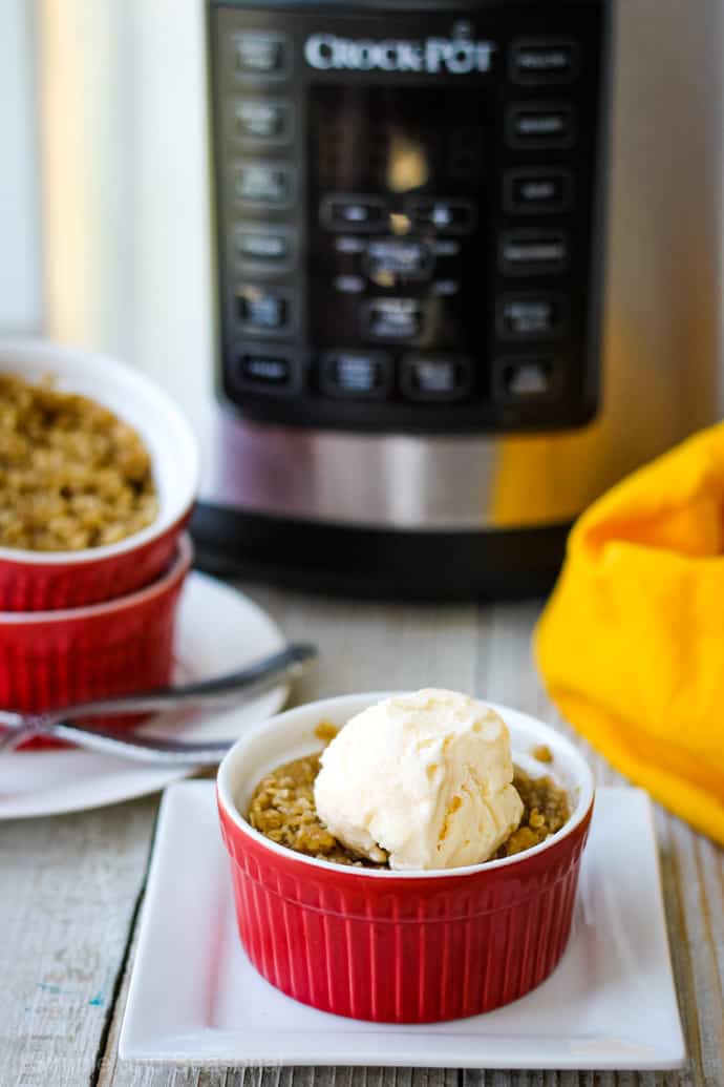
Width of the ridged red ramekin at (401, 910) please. 8.7 centimeters.
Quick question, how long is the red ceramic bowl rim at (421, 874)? 10.0 centimeters.
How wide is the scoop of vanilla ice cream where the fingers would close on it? 5.0 centimeters.
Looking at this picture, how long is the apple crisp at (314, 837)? 8.5 centimeters.
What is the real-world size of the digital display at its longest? 6.1 centimeters.
